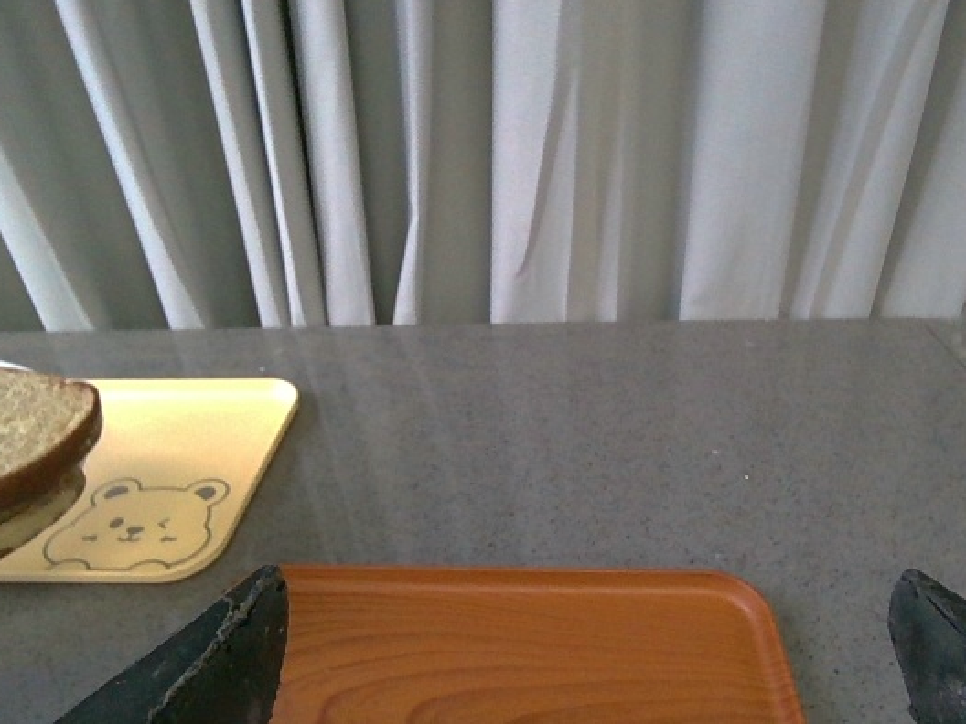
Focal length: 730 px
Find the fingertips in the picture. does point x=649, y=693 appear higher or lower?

Lower.

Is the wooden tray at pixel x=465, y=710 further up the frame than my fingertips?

No.

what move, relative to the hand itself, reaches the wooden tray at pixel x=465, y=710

0.040 metres to the left, then 0.231 metres down, then 0.164 metres forward.

